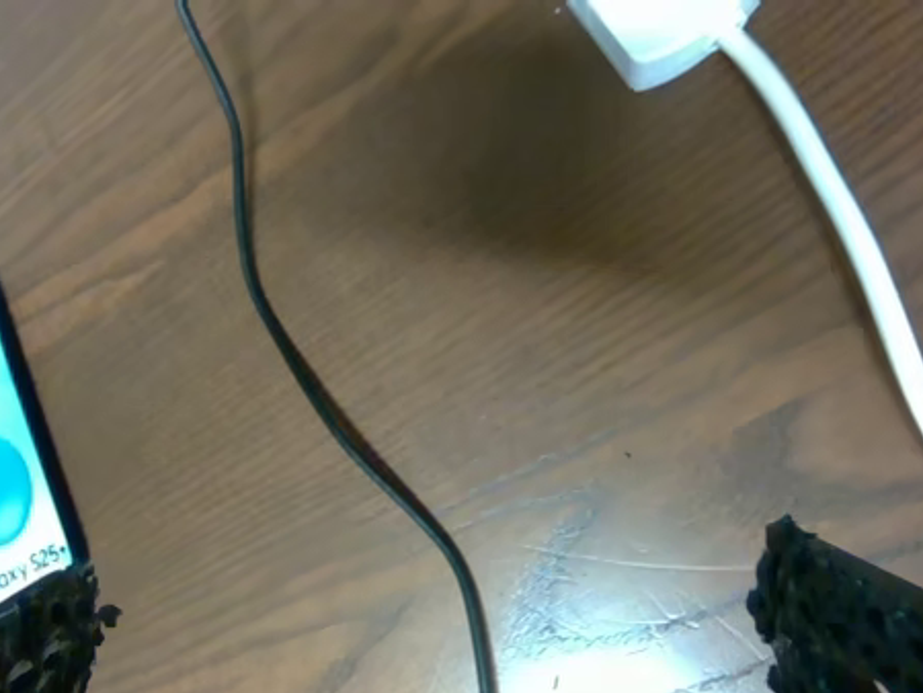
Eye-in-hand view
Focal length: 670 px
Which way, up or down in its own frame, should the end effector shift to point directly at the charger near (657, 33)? Up
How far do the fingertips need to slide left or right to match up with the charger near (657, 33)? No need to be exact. Right 8 cm
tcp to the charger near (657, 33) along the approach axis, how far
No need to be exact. 17 cm
